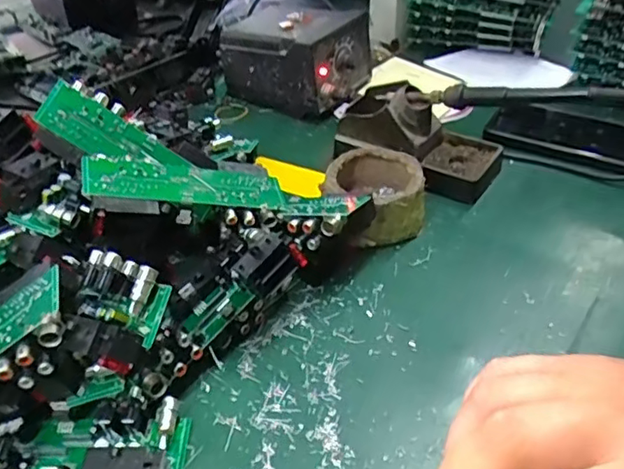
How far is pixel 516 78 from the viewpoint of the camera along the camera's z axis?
0.698 meters

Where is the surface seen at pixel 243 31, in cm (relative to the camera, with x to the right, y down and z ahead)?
(-8.2, -24.2, 65.7)

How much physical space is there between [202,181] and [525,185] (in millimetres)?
300

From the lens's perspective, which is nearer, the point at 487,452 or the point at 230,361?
the point at 487,452

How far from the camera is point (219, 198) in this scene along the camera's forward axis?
40.5 cm

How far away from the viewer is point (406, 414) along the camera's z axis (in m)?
0.348

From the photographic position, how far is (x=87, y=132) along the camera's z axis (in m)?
0.414

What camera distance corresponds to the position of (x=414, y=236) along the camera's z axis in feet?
1.552

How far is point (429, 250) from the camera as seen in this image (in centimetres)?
46.1

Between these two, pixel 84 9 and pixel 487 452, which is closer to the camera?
pixel 487 452

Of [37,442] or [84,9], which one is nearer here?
[37,442]

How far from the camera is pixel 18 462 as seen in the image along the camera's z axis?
32.1cm

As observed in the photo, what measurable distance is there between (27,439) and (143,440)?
7.2 cm

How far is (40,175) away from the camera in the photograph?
1.268ft

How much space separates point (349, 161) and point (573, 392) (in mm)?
337

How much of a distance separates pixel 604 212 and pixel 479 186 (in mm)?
107

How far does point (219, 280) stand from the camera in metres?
0.393

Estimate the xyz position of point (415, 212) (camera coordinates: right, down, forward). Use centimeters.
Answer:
(8.5, -1.9, 46.1)

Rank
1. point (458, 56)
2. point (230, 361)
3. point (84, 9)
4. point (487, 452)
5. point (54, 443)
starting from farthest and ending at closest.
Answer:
point (84, 9) > point (458, 56) > point (230, 361) > point (54, 443) > point (487, 452)

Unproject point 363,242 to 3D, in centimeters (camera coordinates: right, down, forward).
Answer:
(4.3, 0.6, 46.1)

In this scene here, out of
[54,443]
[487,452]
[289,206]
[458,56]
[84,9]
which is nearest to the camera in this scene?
[487,452]

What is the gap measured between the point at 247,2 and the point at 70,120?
481 mm

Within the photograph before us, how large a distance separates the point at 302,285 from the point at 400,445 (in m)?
0.147
